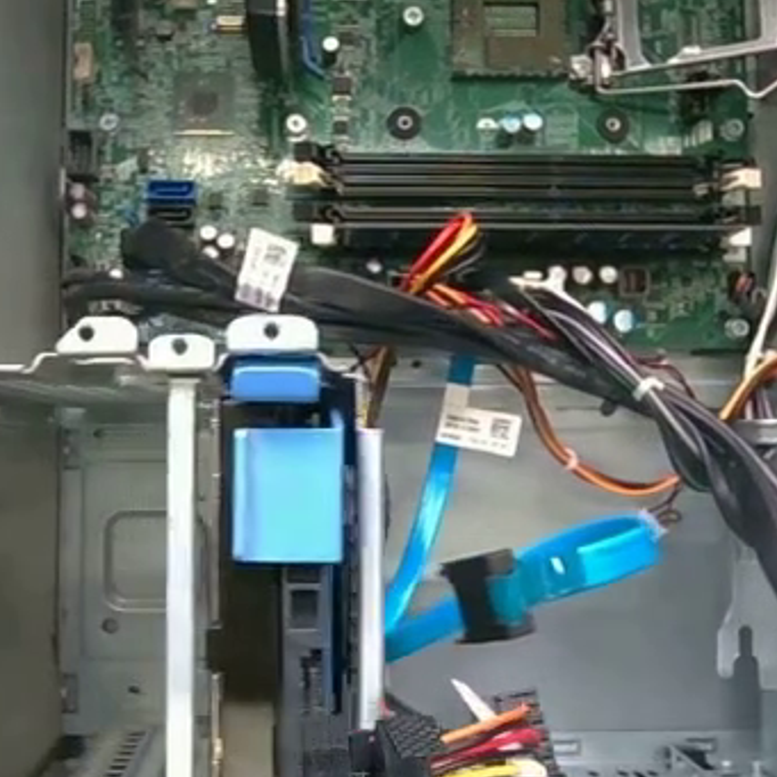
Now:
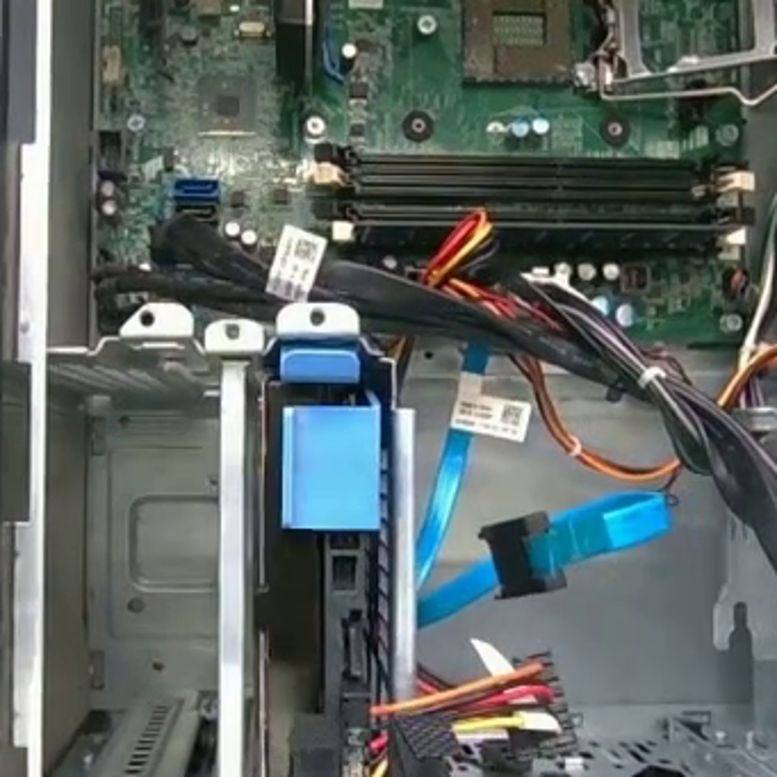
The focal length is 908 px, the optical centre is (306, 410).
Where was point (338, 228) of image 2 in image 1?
[318, 231]
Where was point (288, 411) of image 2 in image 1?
[240, 434]
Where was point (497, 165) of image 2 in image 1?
[487, 163]
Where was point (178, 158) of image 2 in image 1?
[154, 158]
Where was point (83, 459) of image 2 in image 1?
[54, 473]
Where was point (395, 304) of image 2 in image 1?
[372, 312]
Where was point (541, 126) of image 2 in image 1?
[533, 122]
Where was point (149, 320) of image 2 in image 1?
[88, 334]
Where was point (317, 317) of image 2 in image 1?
[272, 331]
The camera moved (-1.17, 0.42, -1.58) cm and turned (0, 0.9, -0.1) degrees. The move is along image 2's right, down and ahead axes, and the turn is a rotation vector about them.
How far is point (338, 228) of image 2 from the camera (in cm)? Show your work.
Match in image 1: (318, 231)
Lens distortion: small
With the camera's turn undone = (318, 231) rotated by (0, -0.9, 0.1) degrees = (304, 231)
Disparity in x = 304 − 338 = -34 px
Pixels from centre = 304 − 306 = -2 px
Depth = (focal length × move right − pixels from centre × move ahead) ÷ disparity = (908 × (-1.17) − (-2) × (-1.58)) ÷ (-34) = (-1062.36 − 3.16) ÷ (-34) = -1065.52 ÷ (-34) = 31.3 cm
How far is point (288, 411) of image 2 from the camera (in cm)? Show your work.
Match in image 1: (240, 434)
Lens distortion: small
With the camera's turn undone = (240, 434) rotated by (0, -0.9, 0.1) degrees = (226, 434)
Disparity in x = 226 − 288 = -62 px
Pixels from centre = 226 − 306 = -80 px
Depth = (focal length × move right − pixels from centre × move ahead) ÷ disparity = (908 × (-1.17) − (-80) × (-1.58)) ÷ (-62) = (-1062.36 − 126.4) ÷ (-62) = -1188.76 ÷ (-62) = 19.2 cm
